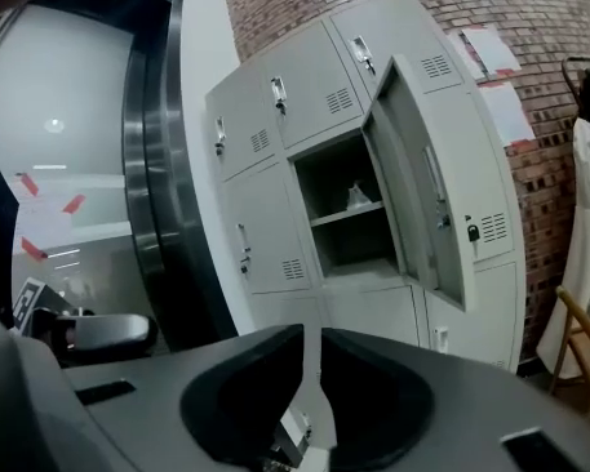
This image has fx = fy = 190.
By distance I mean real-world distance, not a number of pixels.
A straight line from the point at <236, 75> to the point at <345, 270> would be 906 millimetres long.
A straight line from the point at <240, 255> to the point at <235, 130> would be 484 millimetres long.
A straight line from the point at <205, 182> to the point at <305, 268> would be 531 millimetres long.
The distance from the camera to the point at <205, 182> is 757 millimetres.
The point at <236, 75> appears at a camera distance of 650 millimetres.
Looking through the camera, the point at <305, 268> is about 623 millimetres away.
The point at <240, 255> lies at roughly 756 millimetres from the camera.
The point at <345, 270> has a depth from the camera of 737 millimetres.
